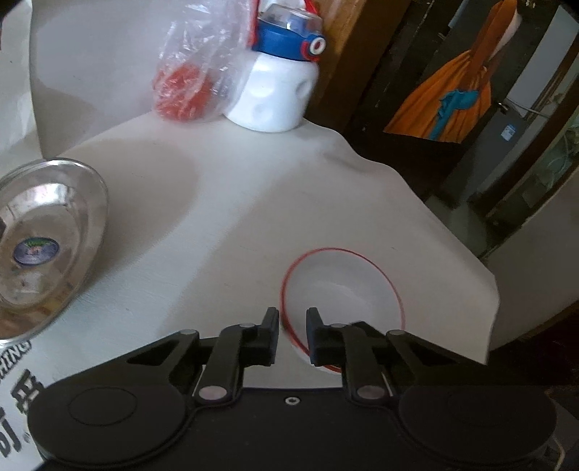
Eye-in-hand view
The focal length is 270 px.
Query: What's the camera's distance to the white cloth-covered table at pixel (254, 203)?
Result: 0.236 meters from the camera.
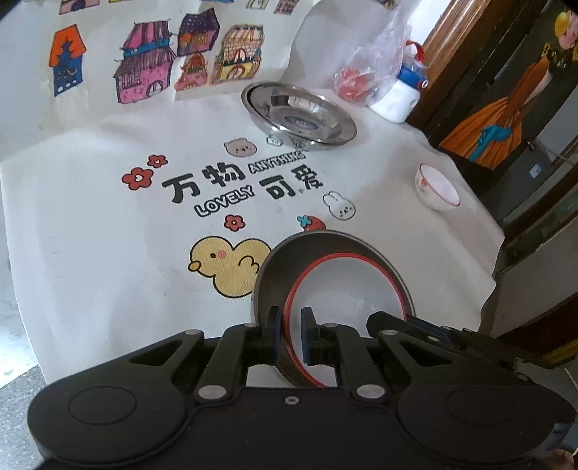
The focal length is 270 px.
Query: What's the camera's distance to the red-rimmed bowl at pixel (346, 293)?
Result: 0.177 meters from the camera.
